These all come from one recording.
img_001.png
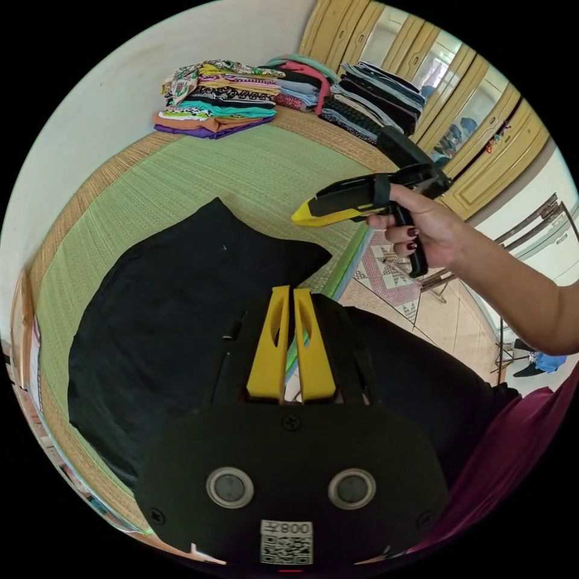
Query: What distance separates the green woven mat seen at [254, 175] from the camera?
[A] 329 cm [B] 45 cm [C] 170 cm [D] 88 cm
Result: B
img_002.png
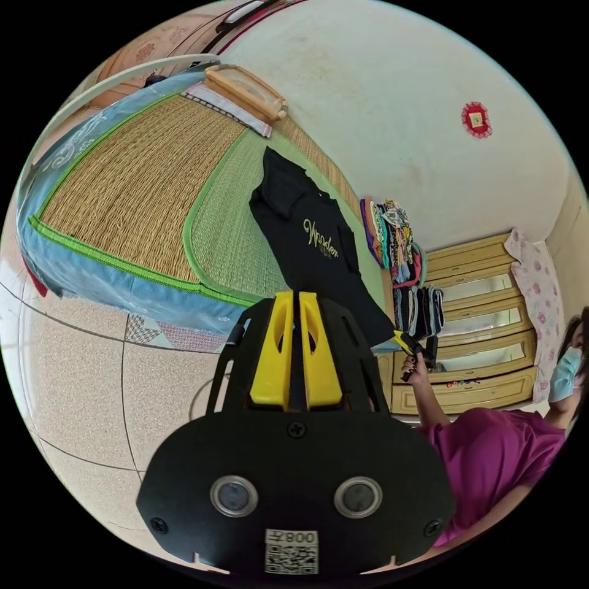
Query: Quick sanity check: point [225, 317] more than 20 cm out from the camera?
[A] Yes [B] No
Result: A
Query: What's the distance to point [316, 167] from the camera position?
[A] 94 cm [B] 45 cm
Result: A
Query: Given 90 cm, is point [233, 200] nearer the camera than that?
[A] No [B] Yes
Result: B
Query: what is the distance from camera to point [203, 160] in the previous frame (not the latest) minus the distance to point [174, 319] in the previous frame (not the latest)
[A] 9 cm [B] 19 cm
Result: B
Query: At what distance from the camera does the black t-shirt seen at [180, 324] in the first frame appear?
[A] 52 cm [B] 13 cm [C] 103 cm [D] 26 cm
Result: D
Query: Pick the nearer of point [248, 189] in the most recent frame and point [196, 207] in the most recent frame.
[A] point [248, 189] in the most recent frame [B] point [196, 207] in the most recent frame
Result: B
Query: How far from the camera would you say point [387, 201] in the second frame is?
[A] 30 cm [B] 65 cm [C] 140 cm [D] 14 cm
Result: C
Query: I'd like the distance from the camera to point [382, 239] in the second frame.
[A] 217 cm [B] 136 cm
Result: B
